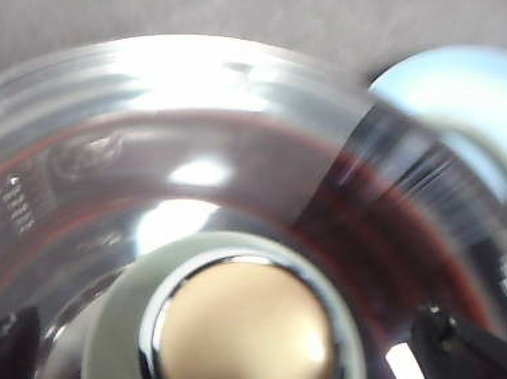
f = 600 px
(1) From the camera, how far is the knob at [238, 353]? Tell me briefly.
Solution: It's roughly 126 mm from the lens.
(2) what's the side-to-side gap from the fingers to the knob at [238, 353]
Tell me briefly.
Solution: About 2 mm right.
